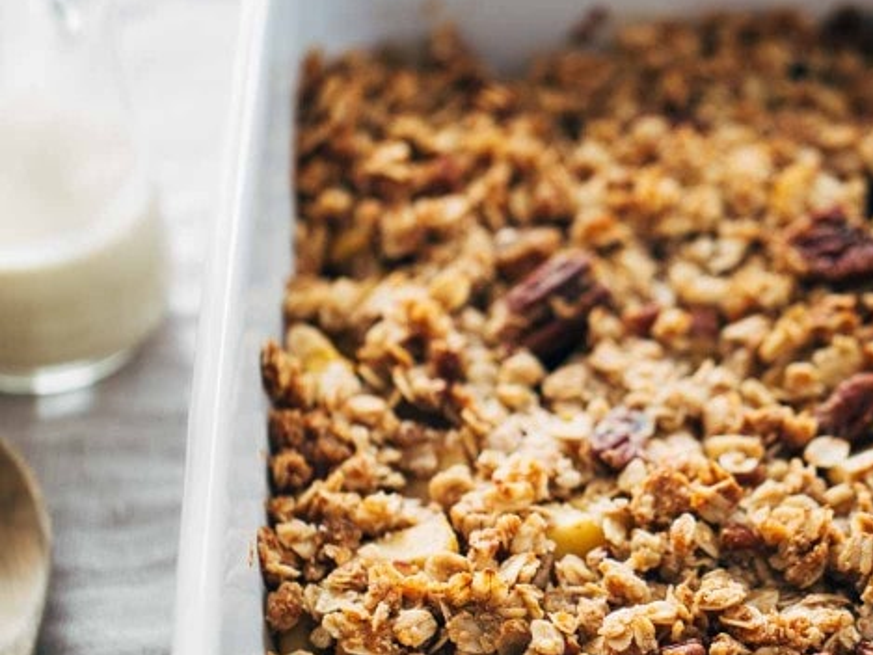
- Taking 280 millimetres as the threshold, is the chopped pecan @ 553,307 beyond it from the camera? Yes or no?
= yes
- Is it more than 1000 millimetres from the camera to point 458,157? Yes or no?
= no
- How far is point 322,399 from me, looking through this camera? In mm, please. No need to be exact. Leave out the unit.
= 618
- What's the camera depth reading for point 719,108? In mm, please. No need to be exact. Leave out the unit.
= 695
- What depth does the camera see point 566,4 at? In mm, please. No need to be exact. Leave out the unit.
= 711
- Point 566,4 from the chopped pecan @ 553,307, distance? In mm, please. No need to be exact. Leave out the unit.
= 108
